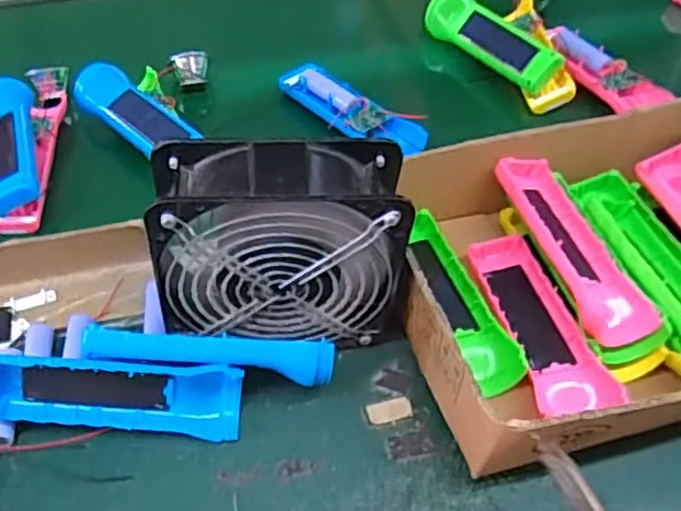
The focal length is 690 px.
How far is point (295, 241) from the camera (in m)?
0.410
